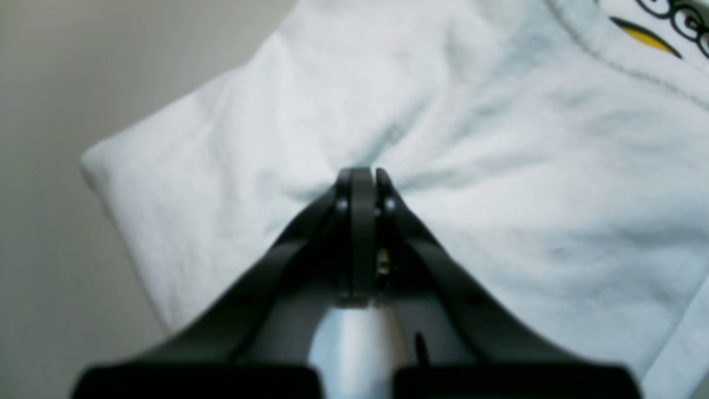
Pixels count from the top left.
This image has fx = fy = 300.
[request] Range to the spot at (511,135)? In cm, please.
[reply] Approx. 15.0 cm
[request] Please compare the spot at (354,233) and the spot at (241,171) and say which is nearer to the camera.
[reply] The spot at (354,233)
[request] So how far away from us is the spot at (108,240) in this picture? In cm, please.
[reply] Approx. 15.0 cm
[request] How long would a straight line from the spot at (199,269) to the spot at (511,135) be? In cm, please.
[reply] Approx. 16.6 cm
